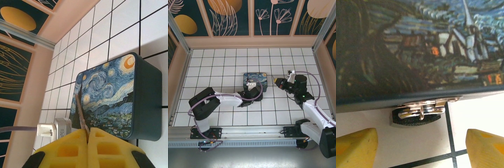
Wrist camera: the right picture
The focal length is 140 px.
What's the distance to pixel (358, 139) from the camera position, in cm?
7.3
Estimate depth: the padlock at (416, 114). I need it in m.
0.098
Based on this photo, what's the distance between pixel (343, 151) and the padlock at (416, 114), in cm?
4.8
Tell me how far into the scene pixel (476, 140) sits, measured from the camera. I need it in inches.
3.1
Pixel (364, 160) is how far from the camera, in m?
0.073
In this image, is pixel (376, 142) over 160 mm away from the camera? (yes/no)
no
